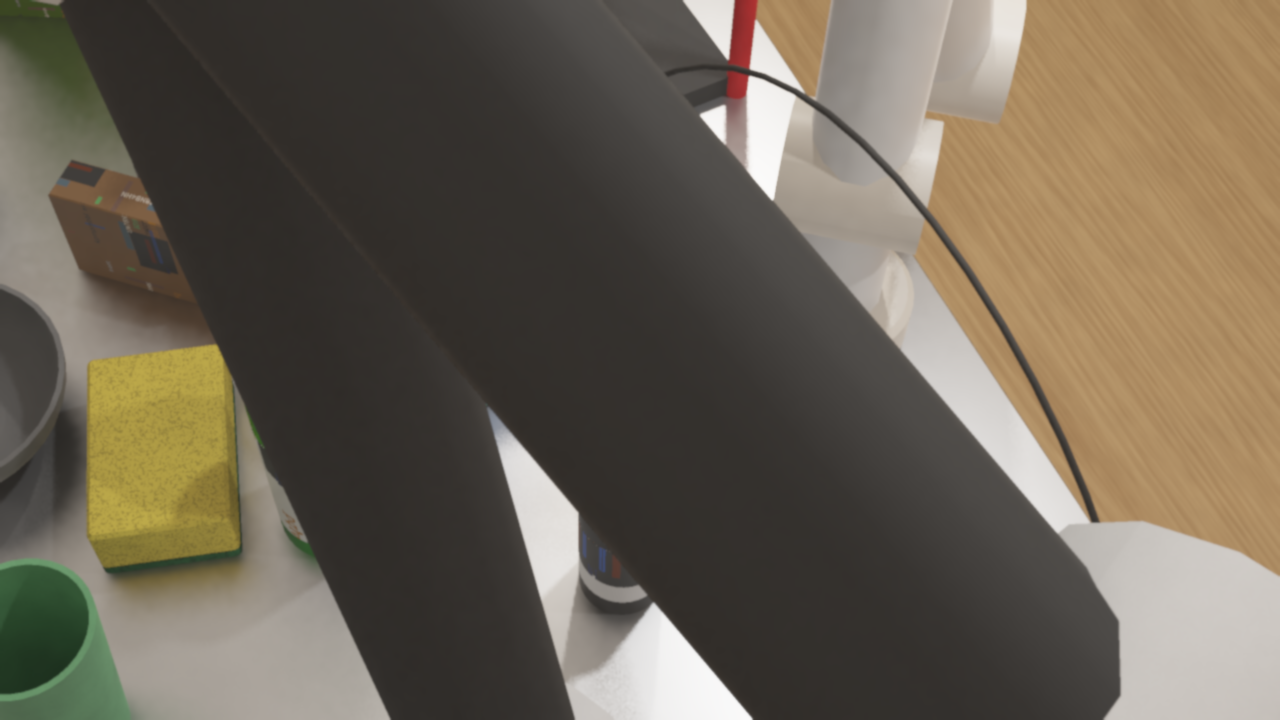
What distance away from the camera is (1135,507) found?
1819 mm

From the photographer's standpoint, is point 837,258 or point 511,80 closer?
point 511,80

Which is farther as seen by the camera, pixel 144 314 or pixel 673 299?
pixel 144 314

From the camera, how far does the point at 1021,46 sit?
218.0 centimetres

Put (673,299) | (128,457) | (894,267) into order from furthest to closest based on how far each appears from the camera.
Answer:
(894,267) → (128,457) → (673,299)

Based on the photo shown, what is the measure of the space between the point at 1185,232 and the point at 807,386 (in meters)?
1.85

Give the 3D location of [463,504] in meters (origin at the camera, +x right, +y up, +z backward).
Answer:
(-0.051, -0.042, -0.501)

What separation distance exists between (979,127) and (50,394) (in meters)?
1.42

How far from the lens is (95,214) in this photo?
936 millimetres

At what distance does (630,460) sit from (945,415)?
0.188 feet

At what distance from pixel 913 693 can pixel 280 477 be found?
0.844 ft

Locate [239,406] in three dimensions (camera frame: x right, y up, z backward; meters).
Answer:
(-0.220, -0.026, -0.945)

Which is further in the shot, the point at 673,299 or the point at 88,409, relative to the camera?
the point at 88,409

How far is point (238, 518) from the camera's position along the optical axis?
0.90m

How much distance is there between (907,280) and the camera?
3.152 ft

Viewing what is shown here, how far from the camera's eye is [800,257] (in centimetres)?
30.2

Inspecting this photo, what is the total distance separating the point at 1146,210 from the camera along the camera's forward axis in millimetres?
2039

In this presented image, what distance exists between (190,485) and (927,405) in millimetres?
638

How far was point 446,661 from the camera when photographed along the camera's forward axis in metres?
0.55

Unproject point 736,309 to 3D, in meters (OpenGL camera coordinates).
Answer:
(0.016, 0.008, -0.289)

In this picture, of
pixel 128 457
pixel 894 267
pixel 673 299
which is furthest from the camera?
pixel 894 267

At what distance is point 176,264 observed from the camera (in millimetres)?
952
